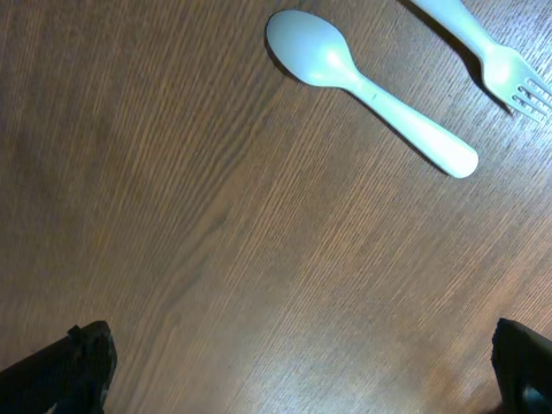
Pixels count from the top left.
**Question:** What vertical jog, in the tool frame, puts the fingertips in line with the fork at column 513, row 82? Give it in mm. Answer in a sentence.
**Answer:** In the gripper's own frame, the vertical correction needed to align with the fork at column 513, row 82 is 46 mm up.

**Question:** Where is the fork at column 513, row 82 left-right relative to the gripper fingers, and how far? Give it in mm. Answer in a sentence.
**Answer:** The sideways correction needed to align the end effector with the fork at column 513, row 82 is 133 mm right.

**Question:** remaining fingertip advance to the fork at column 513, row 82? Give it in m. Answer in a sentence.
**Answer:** The approach-axis offset between the TCP and the fork at column 513, row 82 is 0.167 m.

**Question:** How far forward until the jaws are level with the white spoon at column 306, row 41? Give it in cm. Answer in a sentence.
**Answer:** The approach-axis offset between the TCP and the white spoon at column 306, row 41 is 15.6 cm.

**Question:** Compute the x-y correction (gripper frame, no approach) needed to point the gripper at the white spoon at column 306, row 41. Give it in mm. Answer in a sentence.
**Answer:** The alignment correction needed for the white spoon at column 306, row 41 in the end effector's frame is 6 mm right and 68 mm up.

